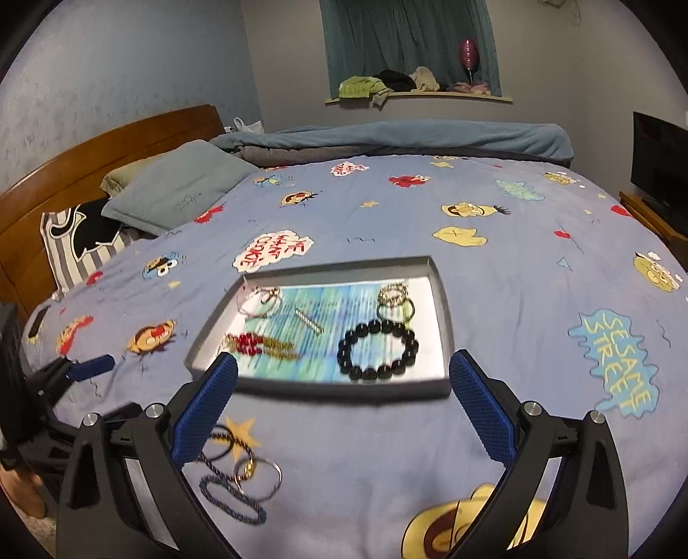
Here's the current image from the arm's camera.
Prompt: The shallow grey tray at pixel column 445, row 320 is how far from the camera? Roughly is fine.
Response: roughly 0.26 m

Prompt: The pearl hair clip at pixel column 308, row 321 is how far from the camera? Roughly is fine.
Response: roughly 0.33 m

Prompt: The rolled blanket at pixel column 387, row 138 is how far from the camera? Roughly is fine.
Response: roughly 1.04 m

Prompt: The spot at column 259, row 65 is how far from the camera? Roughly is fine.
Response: roughly 1.77 m

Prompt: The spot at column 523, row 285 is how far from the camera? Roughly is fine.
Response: roughly 0.30 m

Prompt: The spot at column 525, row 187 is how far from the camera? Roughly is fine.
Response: roughly 0.59 m

